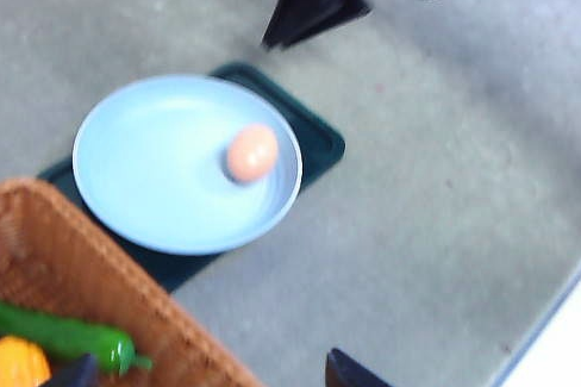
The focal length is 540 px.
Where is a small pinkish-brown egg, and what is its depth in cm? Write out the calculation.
Location: (254, 149)
Edge pixels: (227, 153), (277, 153)
Size in the image = 277 - 227 = 50 px
Actual size ~ 4.5 cm
Distance from the camera = focal length * actual size / size in the image = 540 * 4.5 / 50 = 48.6 cm
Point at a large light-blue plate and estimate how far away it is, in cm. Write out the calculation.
Location: (150, 147)
Edge pixels: (73, 164), (300, 164)
Size in the image = 300 - 73 = 227 px
Actual size ~ 20.2 cm
Distance from the camera = focal length * actual size / size in the image = 540 * 20.2 / 227 = 48.1 cm
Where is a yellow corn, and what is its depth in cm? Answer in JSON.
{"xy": [10, 369], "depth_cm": 33.9}
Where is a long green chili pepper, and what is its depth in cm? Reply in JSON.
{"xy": [66, 337], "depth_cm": 36.9}
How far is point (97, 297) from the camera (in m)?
0.404
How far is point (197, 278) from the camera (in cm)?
45.0
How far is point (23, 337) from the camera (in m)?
0.372
